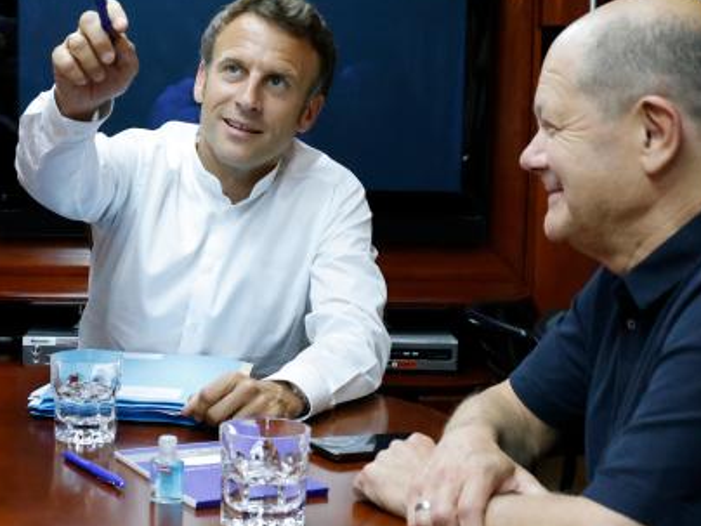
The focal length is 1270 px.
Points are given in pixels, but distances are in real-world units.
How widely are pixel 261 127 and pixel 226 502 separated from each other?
0.99 meters

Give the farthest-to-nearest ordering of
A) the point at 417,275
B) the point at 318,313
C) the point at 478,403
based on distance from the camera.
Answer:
the point at 417,275
the point at 318,313
the point at 478,403

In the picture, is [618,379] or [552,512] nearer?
[552,512]

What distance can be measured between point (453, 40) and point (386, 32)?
0.20 meters

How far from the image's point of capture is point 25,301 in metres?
3.36

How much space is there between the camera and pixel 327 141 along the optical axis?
12.1 feet

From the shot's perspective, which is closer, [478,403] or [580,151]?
[580,151]

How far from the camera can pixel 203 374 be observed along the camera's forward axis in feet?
5.56

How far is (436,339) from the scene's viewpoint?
3.48 m

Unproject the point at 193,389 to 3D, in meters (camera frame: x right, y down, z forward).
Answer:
(-0.20, 0.16, 1.63)

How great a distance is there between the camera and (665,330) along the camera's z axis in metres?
1.31

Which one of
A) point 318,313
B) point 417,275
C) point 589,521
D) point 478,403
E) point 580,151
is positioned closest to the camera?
point 589,521

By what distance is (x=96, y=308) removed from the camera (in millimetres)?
2296

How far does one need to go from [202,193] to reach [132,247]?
16cm

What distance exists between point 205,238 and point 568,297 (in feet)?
5.24

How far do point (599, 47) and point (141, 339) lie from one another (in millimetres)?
1140

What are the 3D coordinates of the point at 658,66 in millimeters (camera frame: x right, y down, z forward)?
(308, -199, 1316)

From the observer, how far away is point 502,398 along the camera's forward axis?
1.64 m

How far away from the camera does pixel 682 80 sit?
1313 mm

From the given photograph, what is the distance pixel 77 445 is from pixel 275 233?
79 centimetres

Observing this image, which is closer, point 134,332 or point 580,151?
point 580,151

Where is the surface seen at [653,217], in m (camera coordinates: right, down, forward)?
(0.31, -0.05, 1.36)

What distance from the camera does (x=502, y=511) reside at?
3.94 feet
